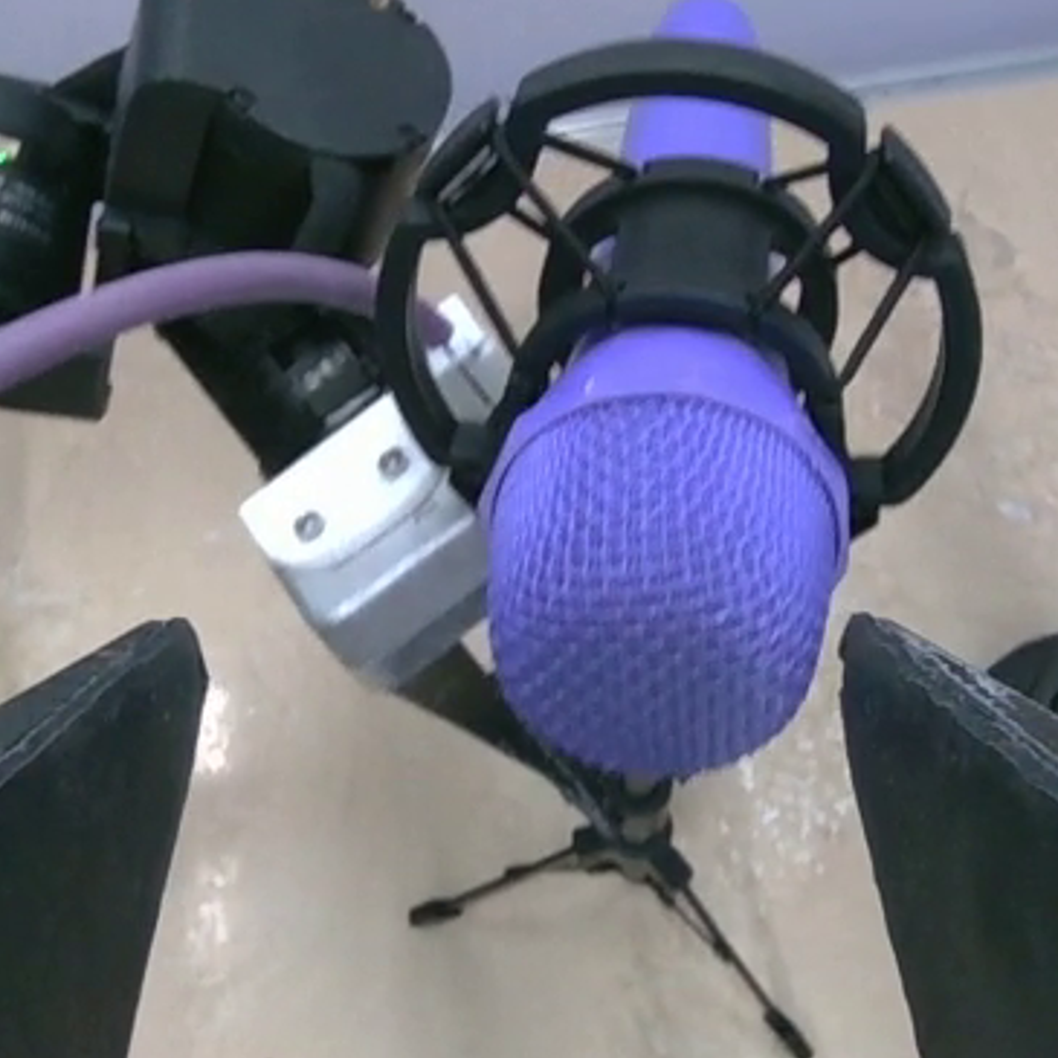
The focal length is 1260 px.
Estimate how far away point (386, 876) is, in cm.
51.7
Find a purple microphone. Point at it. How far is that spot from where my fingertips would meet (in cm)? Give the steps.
Where the fingertips would meet: pixel (511, 718), depth: about 14.8 cm
Purple microphone: pixel (662, 505), depth: about 14.9 cm
Ahead = object depth - fingertip depth = 14.9 - 14.8 = 0.1 cm
Right of the fingertips: about 1.8 cm
Down from the fingertips: about -2.5 cm
Straight-line distance = sqrt(ahead^2 + right^2 + down^2) = sqrt(0.1^2 + 1.8^2 + (-2.5)^2) = 3.1 cm
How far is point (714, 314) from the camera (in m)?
0.179
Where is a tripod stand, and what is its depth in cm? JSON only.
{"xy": [447, 702], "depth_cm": 31.7}
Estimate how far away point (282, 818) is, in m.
0.531
